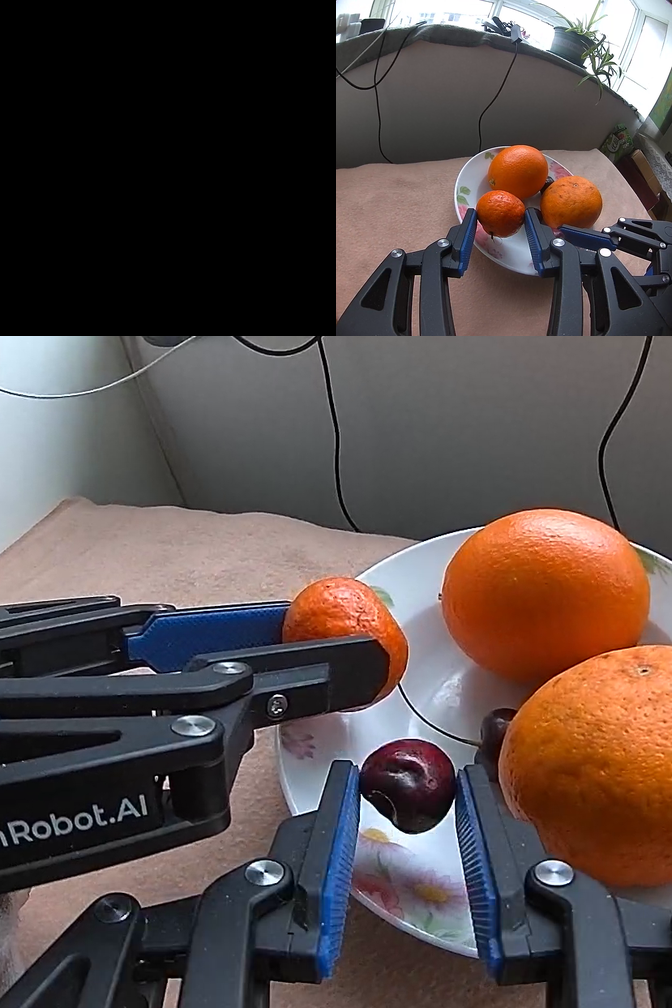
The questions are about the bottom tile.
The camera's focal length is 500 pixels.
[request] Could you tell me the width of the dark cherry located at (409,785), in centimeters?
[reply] approx. 2.3 cm
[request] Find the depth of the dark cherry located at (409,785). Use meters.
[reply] approx. 0.113 m
